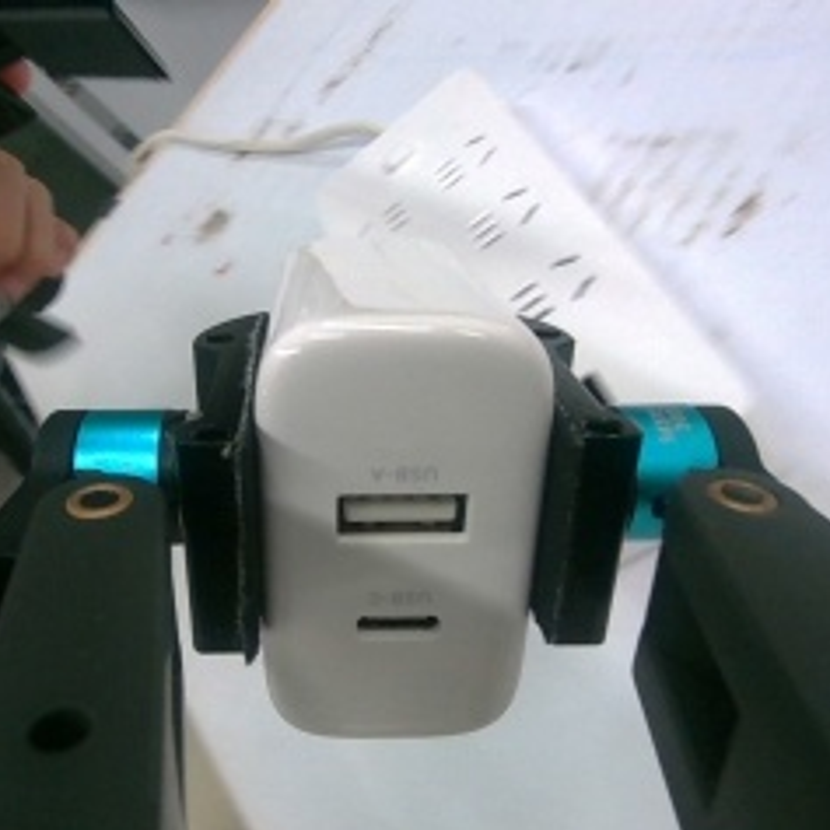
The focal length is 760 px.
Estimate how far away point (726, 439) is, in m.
0.090
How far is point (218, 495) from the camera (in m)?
0.084
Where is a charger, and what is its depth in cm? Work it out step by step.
Position in the image: (404, 372)
Opposite edges: (264, 486), (541, 486)
Span in the image = 541 − 264 = 277 px
Real span ≈ 3.2 cm
Depth = focal length × real span ÷ span in the image = 760 × 3.2 ÷ 277 = 8.8 cm
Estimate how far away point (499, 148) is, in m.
0.272
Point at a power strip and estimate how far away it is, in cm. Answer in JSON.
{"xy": [453, 183], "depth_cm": 27.9}
